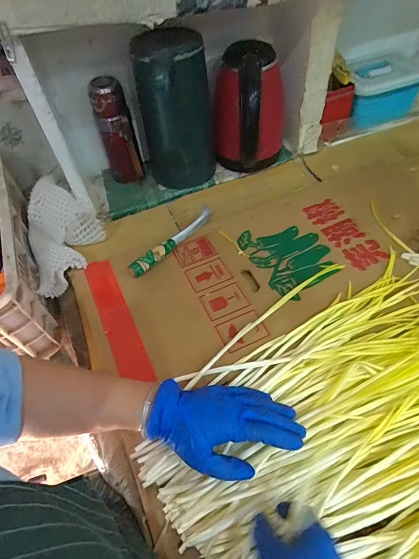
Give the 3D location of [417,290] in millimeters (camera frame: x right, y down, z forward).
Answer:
(321, 17, 519)

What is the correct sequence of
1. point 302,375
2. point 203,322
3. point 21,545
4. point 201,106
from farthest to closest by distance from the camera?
point 201,106 > point 203,322 > point 302,375 > point 21,545

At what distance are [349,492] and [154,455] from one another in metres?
0.219

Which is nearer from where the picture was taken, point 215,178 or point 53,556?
point 53,556

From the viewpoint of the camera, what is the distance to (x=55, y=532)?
0.178 metres

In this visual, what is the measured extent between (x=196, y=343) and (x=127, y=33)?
50.6cm

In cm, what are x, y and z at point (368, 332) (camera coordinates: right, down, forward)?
(22.8, 7.6, 48.3)

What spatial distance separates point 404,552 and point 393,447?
97 millimetres

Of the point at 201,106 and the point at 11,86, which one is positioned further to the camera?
the point at 201,106

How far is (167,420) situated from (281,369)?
17.0cm

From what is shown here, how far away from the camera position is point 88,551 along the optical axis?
185 mm

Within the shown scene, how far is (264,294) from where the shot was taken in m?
0.545

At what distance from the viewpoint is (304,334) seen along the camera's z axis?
0.489 meters

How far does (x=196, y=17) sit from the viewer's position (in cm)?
53.2

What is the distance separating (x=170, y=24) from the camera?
20.95 inches

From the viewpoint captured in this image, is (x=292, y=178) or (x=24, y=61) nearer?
(x=24, y=61)

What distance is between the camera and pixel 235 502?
1.164ft

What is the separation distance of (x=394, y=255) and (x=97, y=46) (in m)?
0.611

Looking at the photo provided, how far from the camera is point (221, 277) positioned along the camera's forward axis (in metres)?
0.568

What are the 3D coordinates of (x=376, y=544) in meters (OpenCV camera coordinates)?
(0.166, 0.262, 0.328)

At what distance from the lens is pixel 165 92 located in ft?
1.928

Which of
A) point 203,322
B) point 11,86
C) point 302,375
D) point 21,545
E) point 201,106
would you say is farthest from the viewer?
point 201,106

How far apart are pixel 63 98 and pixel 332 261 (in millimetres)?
572
